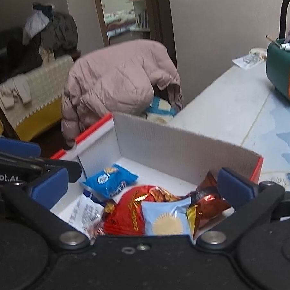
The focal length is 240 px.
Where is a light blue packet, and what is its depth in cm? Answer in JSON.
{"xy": [165, 219], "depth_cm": 25.9}
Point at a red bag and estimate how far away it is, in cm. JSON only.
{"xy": [130, 209], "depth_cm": 30.5}
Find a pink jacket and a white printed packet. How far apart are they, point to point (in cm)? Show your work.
Pink jacket: at (117, 81), depth ≈ 103.0 cm
White printed packet: at (81, 213), depth ≈ 34.2 cm
Difference across the image ≈ 29.6 cm
Depth difference = 103.0 − 34.2 = 68.8 cm
Total distance = √(difference across the image² + depth difference²) = √(29.6² + 68.8²) = 74.9 cm
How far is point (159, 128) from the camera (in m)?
0.393
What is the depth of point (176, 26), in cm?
127.6
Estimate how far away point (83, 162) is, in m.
0.406
